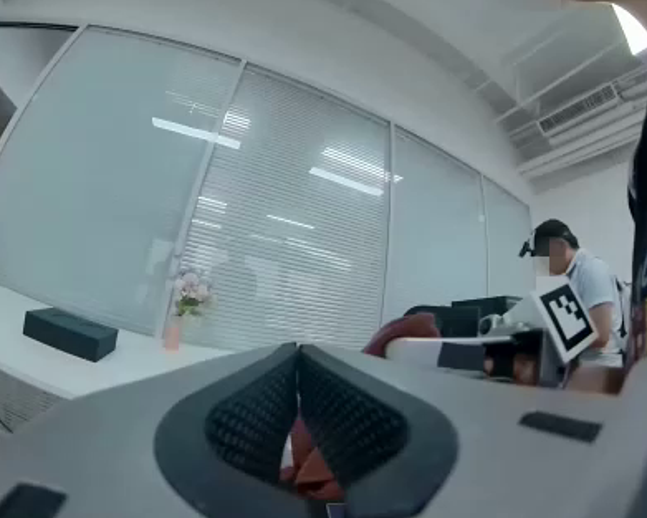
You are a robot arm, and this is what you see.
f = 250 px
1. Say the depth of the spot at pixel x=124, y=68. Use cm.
83.6 centimeters
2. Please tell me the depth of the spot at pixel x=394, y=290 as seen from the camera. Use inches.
54.4 inches
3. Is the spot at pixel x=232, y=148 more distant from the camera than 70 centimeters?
yep
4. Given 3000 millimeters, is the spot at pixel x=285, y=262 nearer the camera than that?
yep
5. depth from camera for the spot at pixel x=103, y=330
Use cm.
57.7 centimeters
